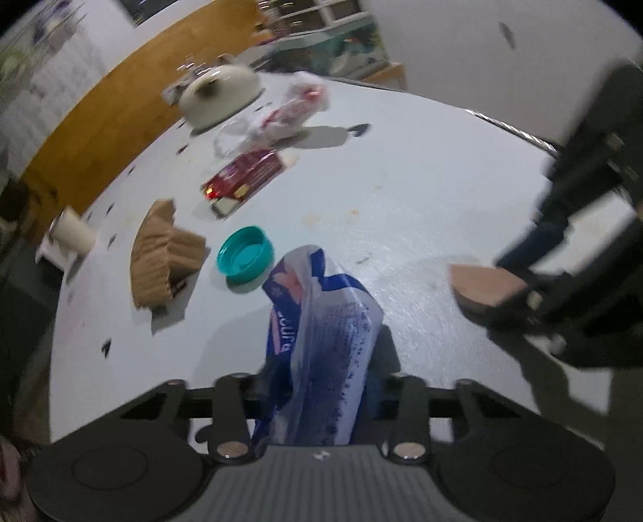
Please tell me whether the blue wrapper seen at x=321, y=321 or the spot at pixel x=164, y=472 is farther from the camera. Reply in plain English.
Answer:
The blue wrapper seen at x=321, y=321.
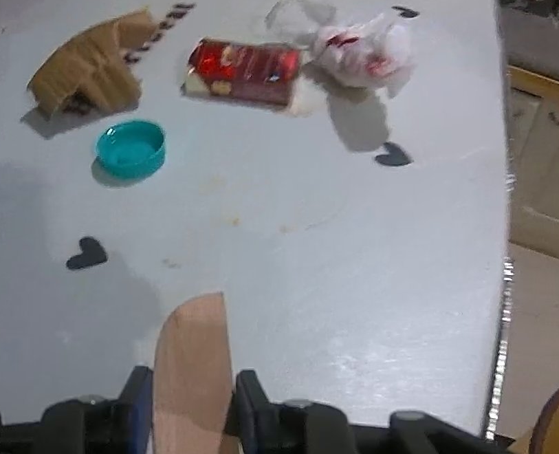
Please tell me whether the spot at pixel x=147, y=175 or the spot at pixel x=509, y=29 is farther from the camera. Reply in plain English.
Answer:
The spot at pixel x=509, y=29.
